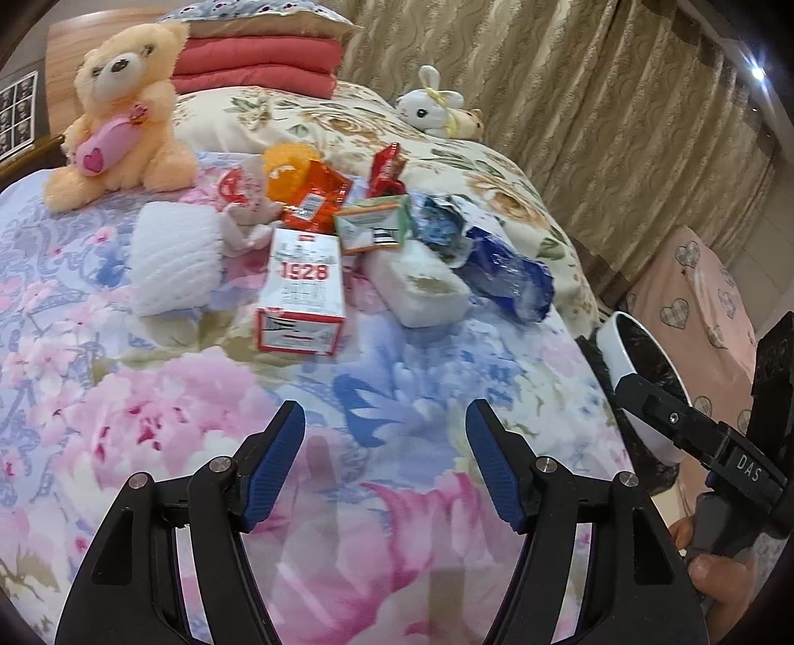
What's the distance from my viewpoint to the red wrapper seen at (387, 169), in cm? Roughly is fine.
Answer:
31 centimetres
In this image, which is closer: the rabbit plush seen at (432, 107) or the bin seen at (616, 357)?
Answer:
the bin
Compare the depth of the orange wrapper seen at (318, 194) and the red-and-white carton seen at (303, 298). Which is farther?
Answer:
the orange wrapper
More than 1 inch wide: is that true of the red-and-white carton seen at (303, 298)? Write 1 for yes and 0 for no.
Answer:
1
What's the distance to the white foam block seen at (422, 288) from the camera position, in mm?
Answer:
186 millimetres
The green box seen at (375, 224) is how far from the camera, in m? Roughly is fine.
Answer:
0.21 metres
